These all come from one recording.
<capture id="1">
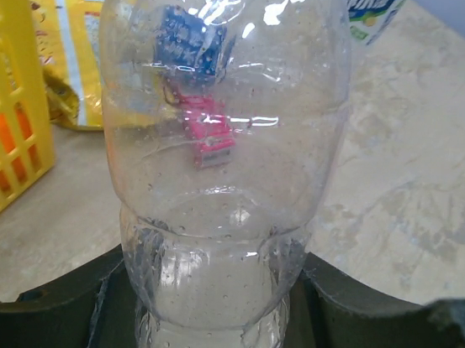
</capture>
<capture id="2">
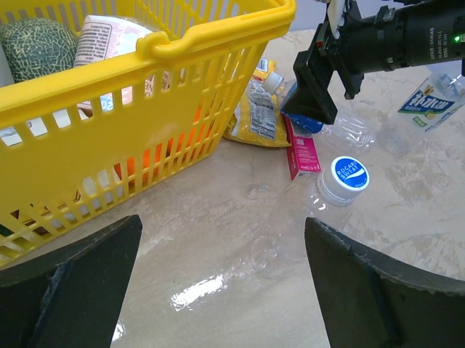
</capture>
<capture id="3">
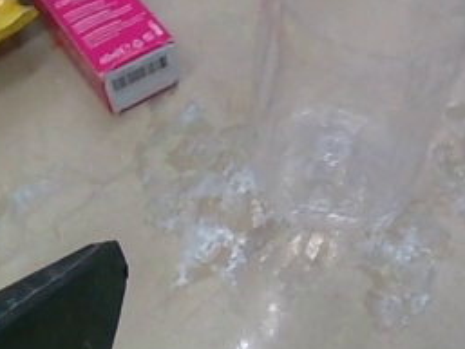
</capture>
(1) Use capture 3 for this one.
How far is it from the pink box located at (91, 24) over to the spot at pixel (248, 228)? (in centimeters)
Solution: 11.4 cm.
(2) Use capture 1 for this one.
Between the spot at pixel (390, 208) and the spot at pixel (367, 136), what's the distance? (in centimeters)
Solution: 9.9 cm.
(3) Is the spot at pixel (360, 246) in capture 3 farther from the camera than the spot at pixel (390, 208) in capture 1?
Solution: No.
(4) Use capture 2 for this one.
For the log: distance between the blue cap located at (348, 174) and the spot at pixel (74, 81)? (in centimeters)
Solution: 18.3 cm.
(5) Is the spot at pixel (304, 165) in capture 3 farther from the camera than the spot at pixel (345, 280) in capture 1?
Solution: Yes.
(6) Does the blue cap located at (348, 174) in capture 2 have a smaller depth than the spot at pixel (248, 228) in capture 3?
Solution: Yes.
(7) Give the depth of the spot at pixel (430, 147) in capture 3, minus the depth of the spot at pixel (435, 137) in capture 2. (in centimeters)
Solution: -25.8 cm.
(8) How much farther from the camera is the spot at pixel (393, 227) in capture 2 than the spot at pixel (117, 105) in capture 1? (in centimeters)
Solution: 12.8 cm.
